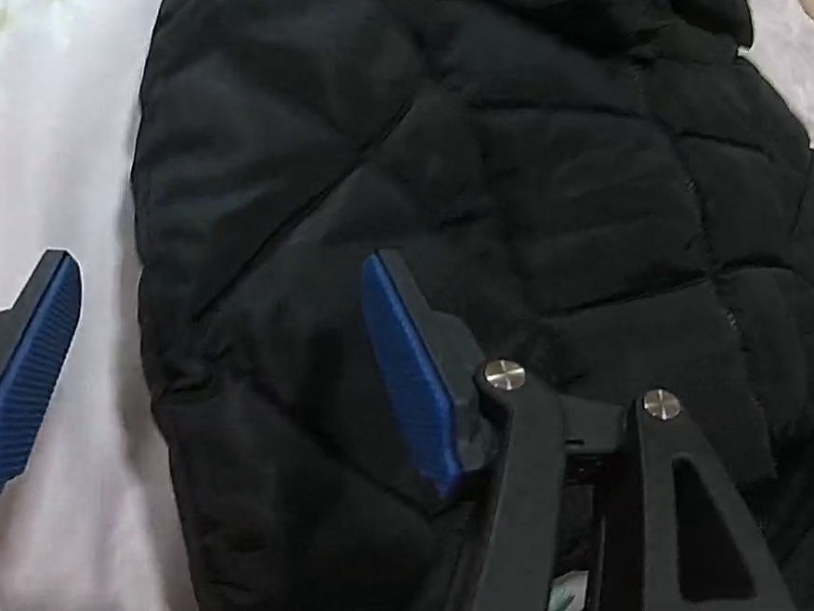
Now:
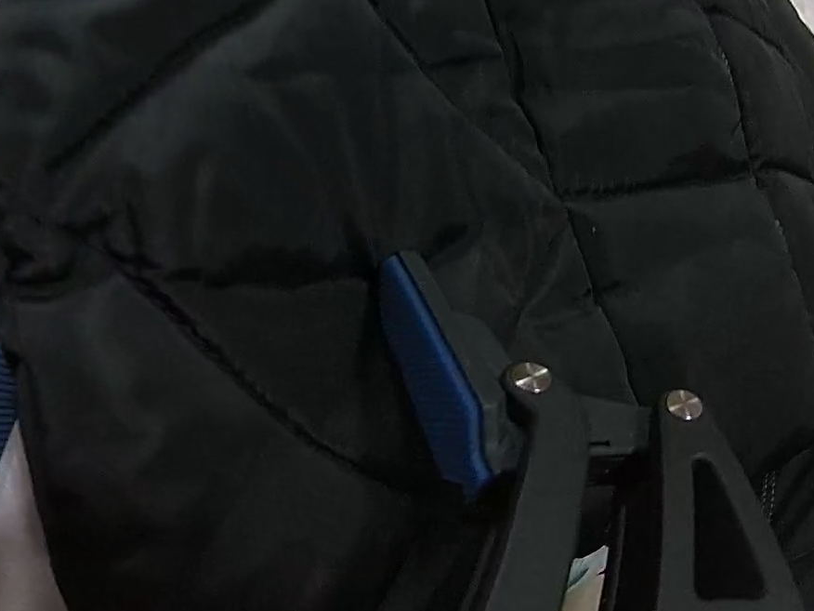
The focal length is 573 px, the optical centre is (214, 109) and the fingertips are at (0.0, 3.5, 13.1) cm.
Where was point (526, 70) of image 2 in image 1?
[513, 219]
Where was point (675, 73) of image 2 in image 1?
[635, 208]
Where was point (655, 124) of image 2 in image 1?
[617, 251]
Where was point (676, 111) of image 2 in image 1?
[633, 239]
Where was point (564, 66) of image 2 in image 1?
[543, 213]
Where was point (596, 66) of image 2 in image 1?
[568, 211]
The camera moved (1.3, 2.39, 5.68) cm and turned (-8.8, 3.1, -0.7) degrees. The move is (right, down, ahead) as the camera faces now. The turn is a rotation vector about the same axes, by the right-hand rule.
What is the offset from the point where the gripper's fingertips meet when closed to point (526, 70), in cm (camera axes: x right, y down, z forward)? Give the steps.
Same point in image 1: (513, 219)
Lens distortion: too large to triangulate
Depth ≈ 13.6 cm
Right of the camera ≈ 8.3 cm
Down from the camera ≈ -1.1 cm
From the fingertips = (right, down, depth) - fingertips = (8.3, -1.1, 13.6) - (0.0, 3.5, 13.1) = (8.3, -4.6, 0.5) cm
Between the fingers? no
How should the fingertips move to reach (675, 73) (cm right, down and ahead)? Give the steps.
Same point in image 1: (635, 208)
Lens distortion: too large to triangulate
Depth ≈ 14.7 cm
Right of the camera ≈ 15.6 cm
Down from the camera ≈ -1.3 cm
From the fingertips = (right, down, depth) - fingertips = (15.6, -1.3, 14.7) - (0.0, 3.5, 13.1) = (15.6, -4.8, 1.6) cm
Between the fingers? no
